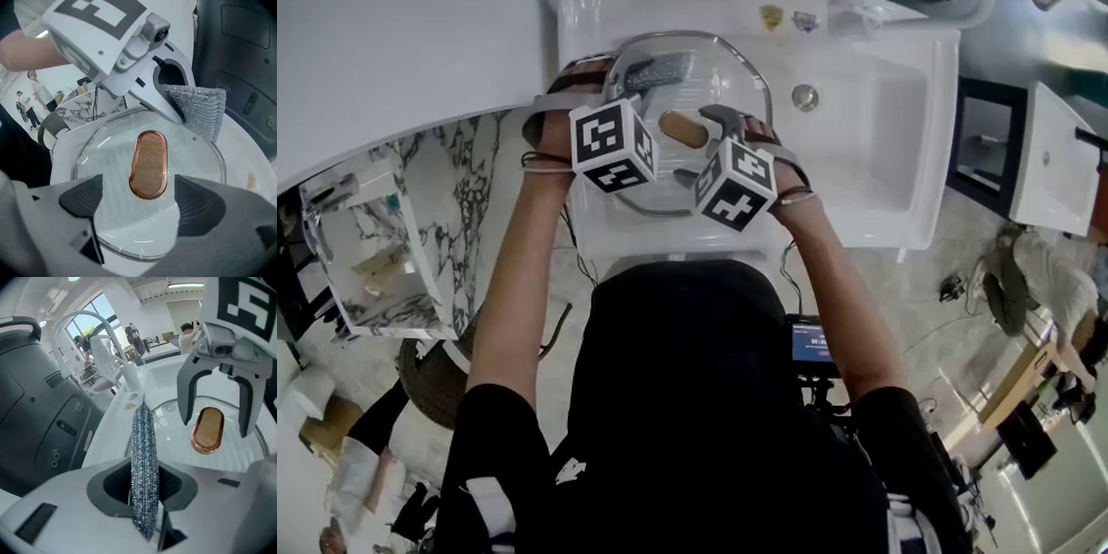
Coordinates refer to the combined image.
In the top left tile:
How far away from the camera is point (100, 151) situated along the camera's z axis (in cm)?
19.1

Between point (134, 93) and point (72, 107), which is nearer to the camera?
point (134, 93)

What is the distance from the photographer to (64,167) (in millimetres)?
154

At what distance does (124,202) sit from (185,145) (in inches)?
7.34

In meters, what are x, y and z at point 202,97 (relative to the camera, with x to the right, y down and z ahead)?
(0.079, -0.050, 0.079)

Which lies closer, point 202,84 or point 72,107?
point 202,84

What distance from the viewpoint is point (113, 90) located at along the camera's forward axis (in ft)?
0.288

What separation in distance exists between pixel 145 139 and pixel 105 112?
1.844 feet

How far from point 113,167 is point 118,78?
169 millimetres

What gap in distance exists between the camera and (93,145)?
0.621 feet

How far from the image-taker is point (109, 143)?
20.2 centimetres

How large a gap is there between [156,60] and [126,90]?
68 millimetres

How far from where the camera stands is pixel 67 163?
158 millimetres

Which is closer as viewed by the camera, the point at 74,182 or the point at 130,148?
the point at 74,182

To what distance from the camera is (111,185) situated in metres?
0.151

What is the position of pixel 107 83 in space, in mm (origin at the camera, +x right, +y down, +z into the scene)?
(-36, -66, 82)

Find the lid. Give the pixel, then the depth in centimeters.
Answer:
[102,157], 18.4 centimeters

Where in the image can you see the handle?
(149,164)

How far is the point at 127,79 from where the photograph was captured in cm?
8.7
